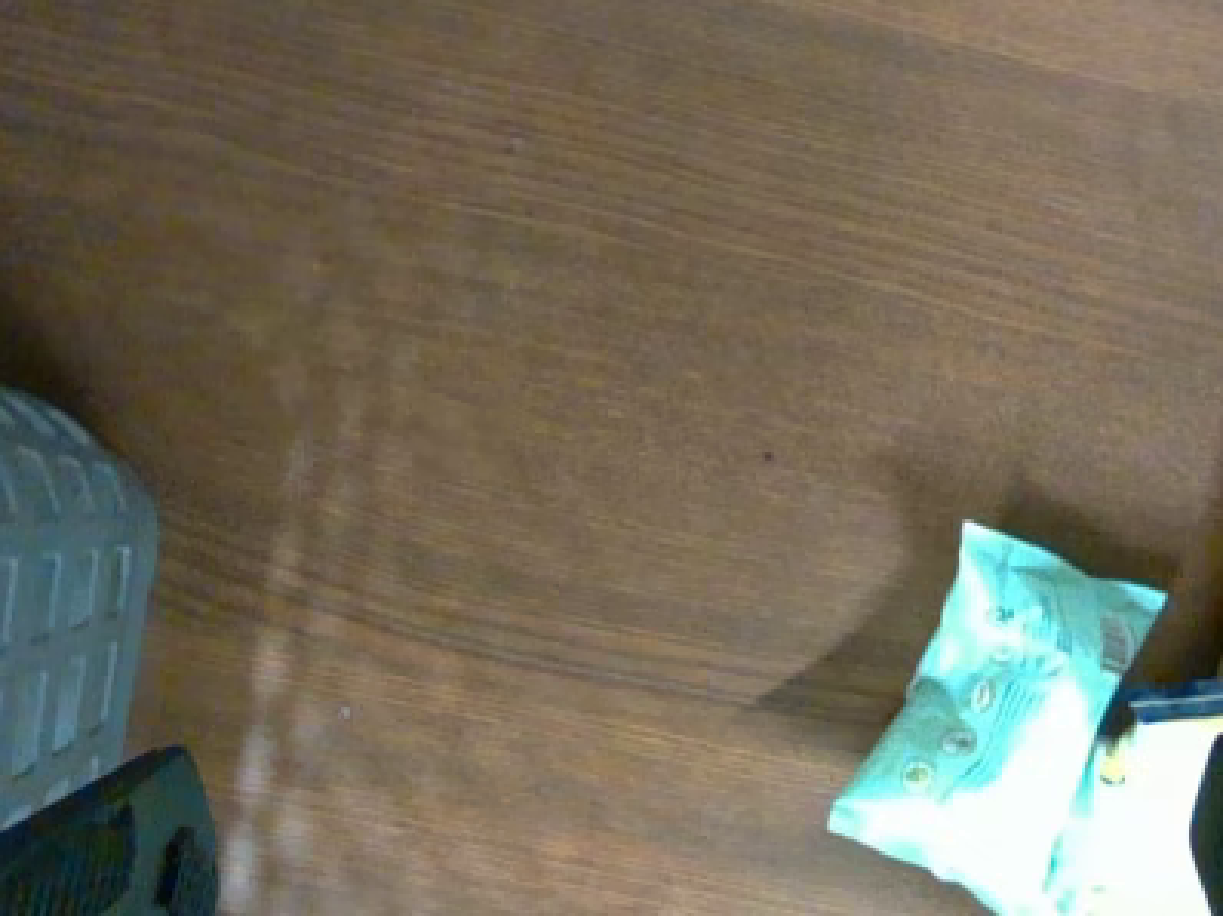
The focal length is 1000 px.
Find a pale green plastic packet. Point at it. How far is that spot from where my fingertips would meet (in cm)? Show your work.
Where the fingertips would meet: pixel (701, 798), depth ≈ 9.5 cm
Pale green plastic packet: pixel (969, 785), depth ≈ 33.2 cm
Forward = object depth − fingertip depth = 33.2 − 9.5 = 23.7 cm
Right of the fingertips ≈ 8.7 cm
Down from the fingertips ≈ 8.0 cm
Distance = √(forward² + right² + down²) = √(23.7² + 8.7² + 8.0²) = 26.5 cm
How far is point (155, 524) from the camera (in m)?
0.359
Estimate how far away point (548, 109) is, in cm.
38.2
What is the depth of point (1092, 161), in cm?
39.2
